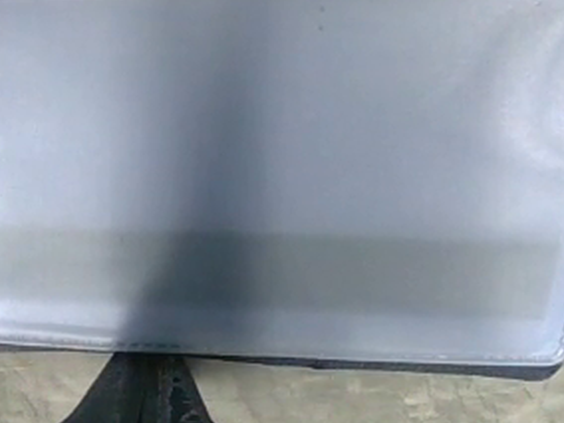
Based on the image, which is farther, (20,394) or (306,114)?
(20,394)

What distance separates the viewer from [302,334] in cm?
12.4

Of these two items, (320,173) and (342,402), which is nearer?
(320,173)

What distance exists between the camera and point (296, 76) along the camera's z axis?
0.349ft

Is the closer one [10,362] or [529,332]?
[529,332]

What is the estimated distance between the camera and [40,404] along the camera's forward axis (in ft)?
0.511

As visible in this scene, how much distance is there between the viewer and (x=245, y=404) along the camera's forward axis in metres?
0.154

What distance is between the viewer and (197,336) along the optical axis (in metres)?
0.125

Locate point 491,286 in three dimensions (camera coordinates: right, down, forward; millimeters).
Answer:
(28, 10, 120)

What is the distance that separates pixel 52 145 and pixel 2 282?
2.4cm

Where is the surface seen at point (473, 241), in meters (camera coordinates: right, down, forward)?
(0.025, 0.004, 0.116)

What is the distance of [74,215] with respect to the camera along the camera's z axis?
117mm

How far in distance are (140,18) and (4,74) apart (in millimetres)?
19

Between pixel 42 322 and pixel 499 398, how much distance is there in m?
0.079

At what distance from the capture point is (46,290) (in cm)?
12.3

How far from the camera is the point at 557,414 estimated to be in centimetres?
15.2

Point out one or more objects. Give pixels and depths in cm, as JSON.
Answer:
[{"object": "card holder", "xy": [243, 161], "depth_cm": 11.2}]

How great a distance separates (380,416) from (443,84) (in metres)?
0.070
